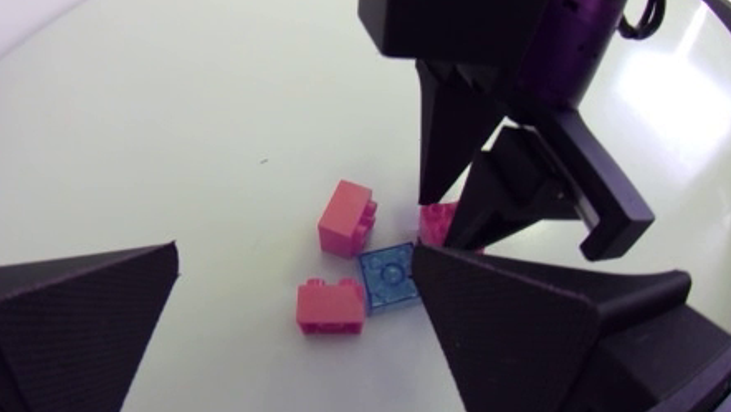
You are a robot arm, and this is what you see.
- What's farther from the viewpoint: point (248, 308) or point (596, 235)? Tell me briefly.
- Of point (248, 308) and point (596, 235), the one farther from the camera is point (248, 308).
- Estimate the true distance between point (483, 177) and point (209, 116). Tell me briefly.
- Point (209, 116) lies at a distance from point (483, 177) of about 221 millimeters.
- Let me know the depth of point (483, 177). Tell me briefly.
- Relative to the camera, point (483, 177) sits at a depth of 145 millimeters.
